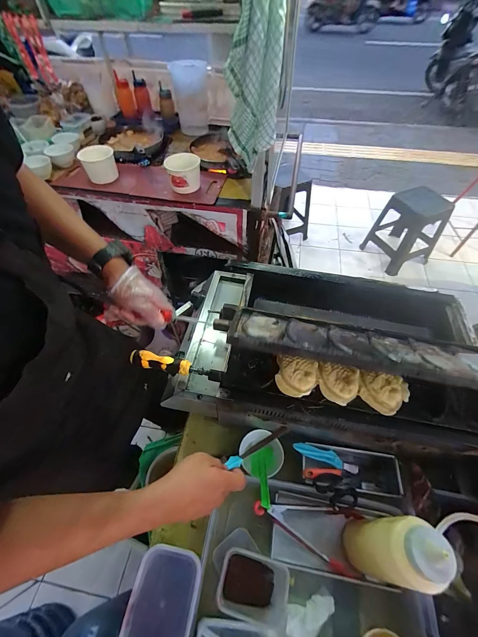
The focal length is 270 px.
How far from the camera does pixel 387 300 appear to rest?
675mm

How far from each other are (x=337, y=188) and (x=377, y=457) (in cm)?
257.2

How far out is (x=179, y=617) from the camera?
40.3cm

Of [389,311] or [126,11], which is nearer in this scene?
[389,311]

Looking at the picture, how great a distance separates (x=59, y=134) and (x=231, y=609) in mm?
1403

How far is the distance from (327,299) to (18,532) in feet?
2.251

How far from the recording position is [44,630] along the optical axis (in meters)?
0.794

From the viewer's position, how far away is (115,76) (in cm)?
102.8

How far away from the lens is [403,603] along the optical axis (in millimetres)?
455

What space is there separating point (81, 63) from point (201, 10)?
0.592m

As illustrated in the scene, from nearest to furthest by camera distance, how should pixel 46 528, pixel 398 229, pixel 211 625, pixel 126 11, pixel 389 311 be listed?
pixel 46 528, pixel 211 625, pixel 389 311, pixel 126 11, pixel 398 229

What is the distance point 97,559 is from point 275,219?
152.3 cm

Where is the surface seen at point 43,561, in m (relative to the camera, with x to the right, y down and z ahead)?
(-0.237, 0.294, 0.331)

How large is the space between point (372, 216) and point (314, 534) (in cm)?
250.5

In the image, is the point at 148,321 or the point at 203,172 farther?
the point at 203,172

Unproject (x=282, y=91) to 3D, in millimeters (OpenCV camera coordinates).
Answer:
(102, -527, 632)

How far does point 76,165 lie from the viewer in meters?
0.943

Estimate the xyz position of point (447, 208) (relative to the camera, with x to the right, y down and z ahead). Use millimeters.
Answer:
(1302, -686, 1705)

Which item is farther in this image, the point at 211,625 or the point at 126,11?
the point at 126,11

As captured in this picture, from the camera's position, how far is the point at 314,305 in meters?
0.708

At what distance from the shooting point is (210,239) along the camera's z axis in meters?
1.060

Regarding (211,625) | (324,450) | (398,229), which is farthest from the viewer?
(398,229)

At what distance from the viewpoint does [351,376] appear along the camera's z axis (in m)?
0.507
